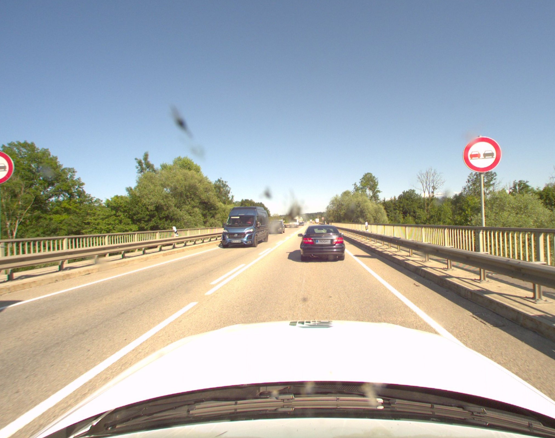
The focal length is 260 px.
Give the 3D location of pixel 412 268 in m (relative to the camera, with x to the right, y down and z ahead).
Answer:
(3.94, 1.42, 7.29)

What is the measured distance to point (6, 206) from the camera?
107 feet

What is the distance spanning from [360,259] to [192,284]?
6199 millimetres

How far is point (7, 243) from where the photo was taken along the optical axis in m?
33.8

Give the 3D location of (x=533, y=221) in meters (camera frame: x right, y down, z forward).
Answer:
(22.42, 0.19, 20.80)

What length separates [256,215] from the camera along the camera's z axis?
17.7 metres

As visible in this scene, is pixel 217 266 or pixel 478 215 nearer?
pixel 217 266

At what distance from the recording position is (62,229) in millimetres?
51907

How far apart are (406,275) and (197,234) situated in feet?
45.4

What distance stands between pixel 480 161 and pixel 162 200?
143 ft

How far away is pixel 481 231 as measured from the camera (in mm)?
27277

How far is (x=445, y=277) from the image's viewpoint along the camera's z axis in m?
5.54

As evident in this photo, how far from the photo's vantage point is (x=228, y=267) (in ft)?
30.7

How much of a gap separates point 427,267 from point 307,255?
3.85m

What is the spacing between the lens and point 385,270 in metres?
7.51

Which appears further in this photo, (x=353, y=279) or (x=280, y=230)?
(x=280, y=230)

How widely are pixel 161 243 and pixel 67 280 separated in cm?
539

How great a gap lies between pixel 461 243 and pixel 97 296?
9723 millimetres

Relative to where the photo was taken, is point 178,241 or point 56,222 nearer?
point 178,241

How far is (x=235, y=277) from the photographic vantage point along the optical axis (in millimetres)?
7491

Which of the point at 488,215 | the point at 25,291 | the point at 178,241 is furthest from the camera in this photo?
the point at 488,215

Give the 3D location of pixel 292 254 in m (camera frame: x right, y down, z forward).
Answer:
(0.74, 1.64, 12.13)

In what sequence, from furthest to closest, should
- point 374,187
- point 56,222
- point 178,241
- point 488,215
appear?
1. point 374,187
2. point 56,222
3. point 488,215
4. point 178,241
